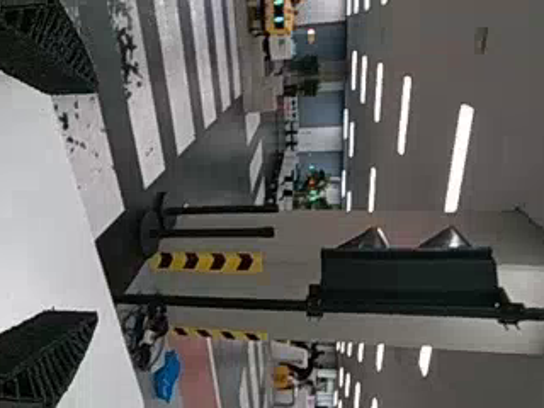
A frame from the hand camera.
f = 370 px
1. I'd like the distance from the camera to pixel (141, 51). Tell me briefly.
Looks like 8.0 feet.
2. Is the camera more than 20 feet away from pixel (201, 38)? Yes or no?
no
3. From the viewpoint of this shot, is pixel (317, 50) under 20 feet away? Yes or no?
no
4. Depth of pixel (119, 101) from the viewer? Answer in a sentence.
I'd estimate 7.0 feet.
5. is pixel (417, 50) more distant from the lens than pixel (147, 182)
Yes or no?
yes
6. How far back from the lens is pixel (11, 274)? Tell me briefly.
Roughly 1.4 feet from the viewpoint.
